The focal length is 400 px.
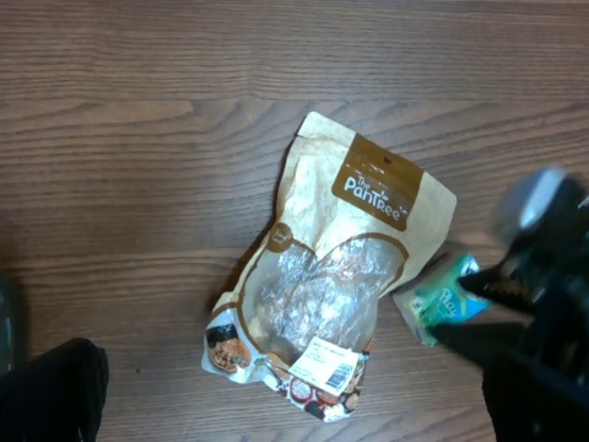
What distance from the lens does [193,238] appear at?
329mm

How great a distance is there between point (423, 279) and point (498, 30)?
0.793ft

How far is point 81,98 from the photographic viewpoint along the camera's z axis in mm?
314

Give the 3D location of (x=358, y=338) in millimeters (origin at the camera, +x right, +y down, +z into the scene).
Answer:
(52, 94, 319)

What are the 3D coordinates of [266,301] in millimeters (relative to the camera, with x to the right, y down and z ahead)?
(-21, 61, 304)

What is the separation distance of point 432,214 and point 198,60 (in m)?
0.235

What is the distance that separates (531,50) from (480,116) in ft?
0.271

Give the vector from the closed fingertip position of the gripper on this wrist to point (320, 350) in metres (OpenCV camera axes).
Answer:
(0.022, 0.066, 0.213)

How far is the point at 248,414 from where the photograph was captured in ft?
1.116

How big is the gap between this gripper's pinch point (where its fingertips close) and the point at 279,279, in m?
0.210

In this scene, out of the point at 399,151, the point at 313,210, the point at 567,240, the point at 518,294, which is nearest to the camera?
the point at 567,240

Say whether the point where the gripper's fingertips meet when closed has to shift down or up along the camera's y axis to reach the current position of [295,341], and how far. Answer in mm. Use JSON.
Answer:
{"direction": "down", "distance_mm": 58}

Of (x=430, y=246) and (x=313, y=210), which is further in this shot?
(x=430, y=246)

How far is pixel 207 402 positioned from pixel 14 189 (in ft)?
0.758

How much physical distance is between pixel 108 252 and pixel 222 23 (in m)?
0.209

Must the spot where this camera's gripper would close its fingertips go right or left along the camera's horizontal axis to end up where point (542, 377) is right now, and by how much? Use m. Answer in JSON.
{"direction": "right", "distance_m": 0.049}

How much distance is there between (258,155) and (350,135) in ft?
0.257

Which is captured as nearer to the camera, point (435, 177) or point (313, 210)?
point (313, 210)

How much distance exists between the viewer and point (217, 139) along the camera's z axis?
0.331 m

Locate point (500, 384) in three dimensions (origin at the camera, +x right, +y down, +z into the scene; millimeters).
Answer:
(46, 37, 89)

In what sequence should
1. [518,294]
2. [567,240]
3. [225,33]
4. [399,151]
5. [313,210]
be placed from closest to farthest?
[567,240] → [518,294] → [313,210] → [225,33] → [399,151]

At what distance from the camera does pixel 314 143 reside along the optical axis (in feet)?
1.061

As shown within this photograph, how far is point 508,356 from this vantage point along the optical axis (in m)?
0.087

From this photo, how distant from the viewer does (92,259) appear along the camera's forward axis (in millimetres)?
318

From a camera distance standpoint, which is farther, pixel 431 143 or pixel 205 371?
pixel 431 143

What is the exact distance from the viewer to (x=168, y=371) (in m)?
0.329

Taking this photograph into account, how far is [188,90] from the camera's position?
32.6 centimetres
